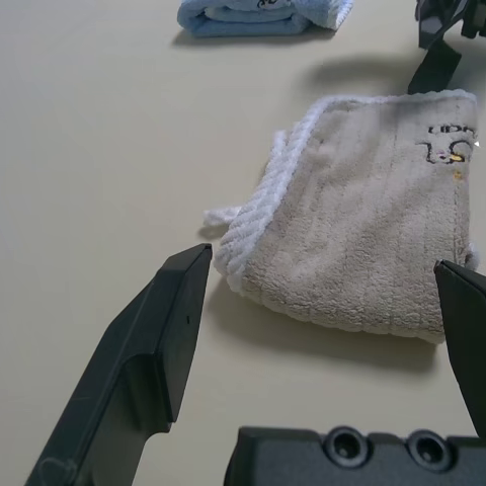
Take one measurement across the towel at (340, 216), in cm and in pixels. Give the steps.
Real size: about 16.2 cm
Opposite edges: (206, 216), (468, 216)
Size in pixels = 468 - 206 = 262 px
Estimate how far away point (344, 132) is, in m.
0.282
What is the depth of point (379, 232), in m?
0.216
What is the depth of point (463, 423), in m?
0.183
